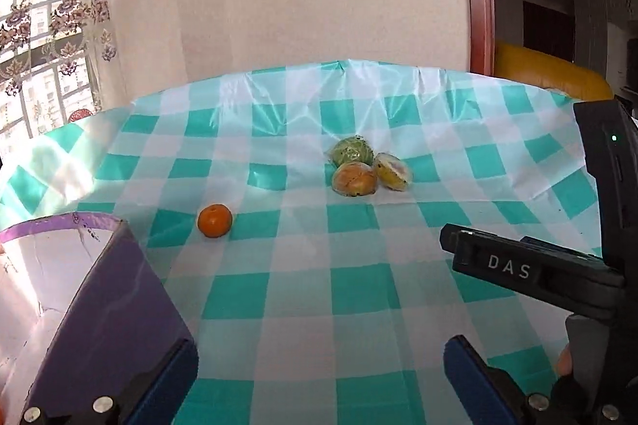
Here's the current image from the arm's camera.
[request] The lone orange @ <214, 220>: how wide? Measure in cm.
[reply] 4.3 cm
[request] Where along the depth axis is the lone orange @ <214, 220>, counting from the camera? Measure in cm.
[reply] 31.6 cm
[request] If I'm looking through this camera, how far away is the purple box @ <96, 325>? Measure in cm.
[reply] 10.9 cm
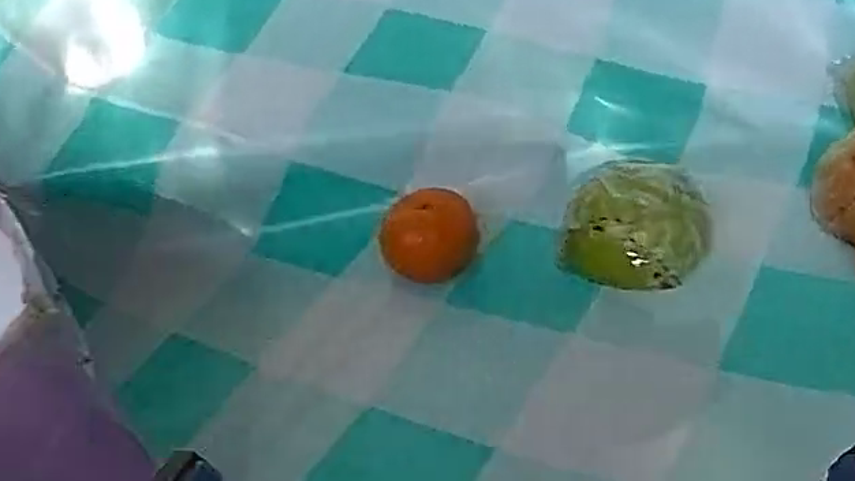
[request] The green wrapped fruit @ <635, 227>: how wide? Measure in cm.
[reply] 5.8 cm
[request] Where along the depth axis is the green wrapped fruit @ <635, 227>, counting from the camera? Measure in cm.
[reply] 31.6 cm
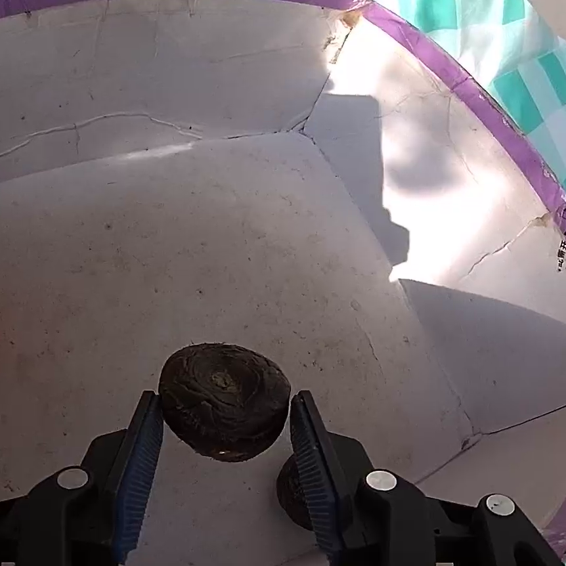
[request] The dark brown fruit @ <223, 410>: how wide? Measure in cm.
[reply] 3.8 cm
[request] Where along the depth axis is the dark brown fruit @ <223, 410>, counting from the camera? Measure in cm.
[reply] 10.6 cm
